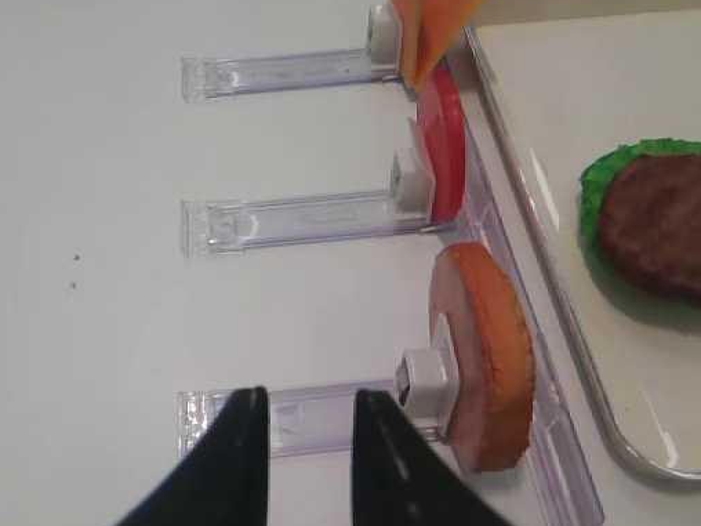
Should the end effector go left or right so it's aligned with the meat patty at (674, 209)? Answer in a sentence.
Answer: From the hand's current position, the meat patty at (674, 209) is to the right.
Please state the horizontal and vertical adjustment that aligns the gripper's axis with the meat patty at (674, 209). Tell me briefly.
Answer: Move 7.5in to the right and 1.3in down.
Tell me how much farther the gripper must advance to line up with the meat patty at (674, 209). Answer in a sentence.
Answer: Along where the gripper points, the separation between its tips and the meat patty at (674, 209) is 9.1in.
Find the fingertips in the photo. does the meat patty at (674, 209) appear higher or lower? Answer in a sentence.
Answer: The meat patty at (674, 209) is higher in the photo.
